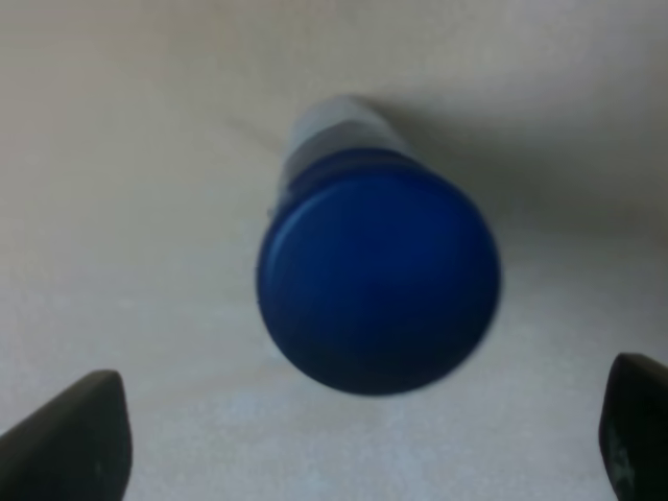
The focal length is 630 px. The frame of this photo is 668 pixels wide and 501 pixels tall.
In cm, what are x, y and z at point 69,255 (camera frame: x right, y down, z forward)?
(-12.7, 0.4, 30.9)

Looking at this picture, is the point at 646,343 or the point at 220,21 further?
the point at 646,343

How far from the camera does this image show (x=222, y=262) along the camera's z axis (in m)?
0.31

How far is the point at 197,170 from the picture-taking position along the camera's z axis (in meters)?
0.30

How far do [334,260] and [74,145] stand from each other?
21.0cm

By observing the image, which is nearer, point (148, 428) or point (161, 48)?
point (161, 48)

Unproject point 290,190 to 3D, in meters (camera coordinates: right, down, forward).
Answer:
(-0.009, -0.012, 0.138)

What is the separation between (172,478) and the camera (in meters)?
0.34

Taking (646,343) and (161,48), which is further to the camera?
(646,343)

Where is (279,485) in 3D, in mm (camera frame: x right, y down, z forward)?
(-29, 129, 346)

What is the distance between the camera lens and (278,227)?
0.427 feet

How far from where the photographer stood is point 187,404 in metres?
0.33

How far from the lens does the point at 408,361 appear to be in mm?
136

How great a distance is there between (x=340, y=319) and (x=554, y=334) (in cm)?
22.8

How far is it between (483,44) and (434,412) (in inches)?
7.34

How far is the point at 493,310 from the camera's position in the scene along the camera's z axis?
0.443 feet

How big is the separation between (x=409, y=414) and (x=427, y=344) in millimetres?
214

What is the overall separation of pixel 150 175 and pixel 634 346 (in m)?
0.26

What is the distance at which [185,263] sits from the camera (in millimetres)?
312

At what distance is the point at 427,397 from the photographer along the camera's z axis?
335 mm

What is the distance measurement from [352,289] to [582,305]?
230 mm
